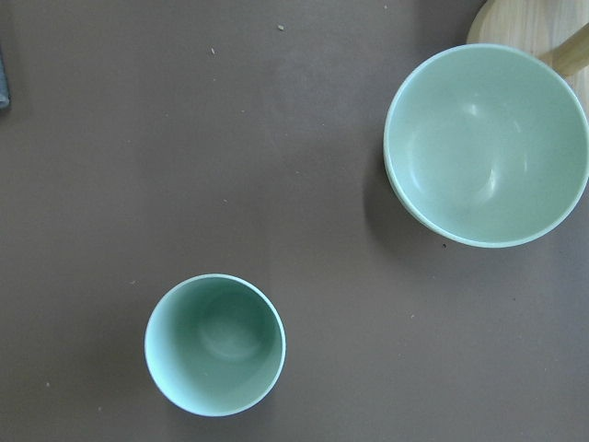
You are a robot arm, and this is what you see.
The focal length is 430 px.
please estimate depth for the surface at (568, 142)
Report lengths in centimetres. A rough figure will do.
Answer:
Its depth is about 28 centimetres.
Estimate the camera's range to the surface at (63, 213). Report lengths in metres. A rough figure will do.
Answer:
It's 0.32 metres away.
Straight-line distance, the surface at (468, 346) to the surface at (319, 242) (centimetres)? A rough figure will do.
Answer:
Just about 13 centimetres.
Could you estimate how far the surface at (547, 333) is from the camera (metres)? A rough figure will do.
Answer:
I'd say 0.32 metres.
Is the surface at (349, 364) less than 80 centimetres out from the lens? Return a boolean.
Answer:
True
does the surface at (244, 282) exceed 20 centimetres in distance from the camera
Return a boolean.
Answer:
True
